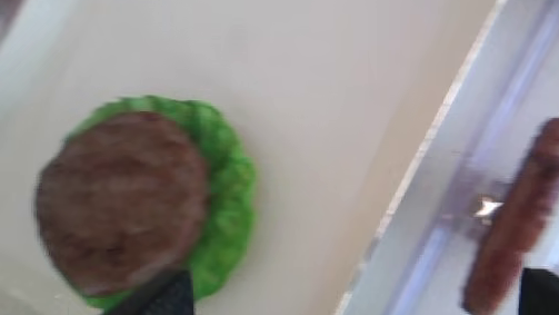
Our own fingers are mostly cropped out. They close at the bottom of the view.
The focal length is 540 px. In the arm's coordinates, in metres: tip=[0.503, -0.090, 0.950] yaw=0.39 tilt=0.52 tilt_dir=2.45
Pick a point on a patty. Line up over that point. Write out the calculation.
Patty: pixel (122, 196)
Going straight down, the gripper lands at: (434, 263)
Gap right in the image ≈ -0.149 m
Gap up in the image ≈ 0.033 m
Image right, in the arm's axes = (cos(yaw), sin(yaw)) = (cos(0.39), sin(0.39)) = (0.925, 0.380)
Image up, in the arm's axes = (-sin(yaw), cos(yaw)) = (-0.380, 0.925)
Move = gap right · image right + gap up · image up = -0.149 · (0.925, 0.380) + 0.033 · (-0.380, 0.925) = (-0.150, -0.026) m
Goal = tip + move = (0.503, -0.090) + (-0.150, -0.026) = (0.353, -0.116) m
Length of the move = √((-0.150)² + (-0.026)²) = 0.152 m
Already lined up (within 0.02 m)? 0.152 ≥ 0.02, so no
